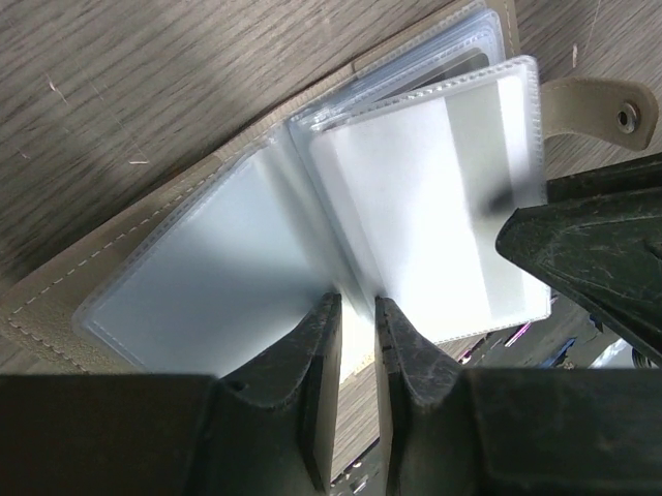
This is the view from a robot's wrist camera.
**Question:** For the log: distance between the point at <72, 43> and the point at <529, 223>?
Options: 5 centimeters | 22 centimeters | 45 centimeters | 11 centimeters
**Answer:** 11 centimeters

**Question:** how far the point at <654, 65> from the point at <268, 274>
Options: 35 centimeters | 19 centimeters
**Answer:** 19 centimeters

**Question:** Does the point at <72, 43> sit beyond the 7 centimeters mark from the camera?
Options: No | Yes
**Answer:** Yes

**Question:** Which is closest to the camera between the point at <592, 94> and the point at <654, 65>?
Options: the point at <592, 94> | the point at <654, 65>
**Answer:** the point at <592, 94>

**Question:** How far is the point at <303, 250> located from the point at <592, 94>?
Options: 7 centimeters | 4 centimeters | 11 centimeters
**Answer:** 11 centimeters

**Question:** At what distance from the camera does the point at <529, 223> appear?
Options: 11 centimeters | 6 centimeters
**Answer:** 11 centimeters

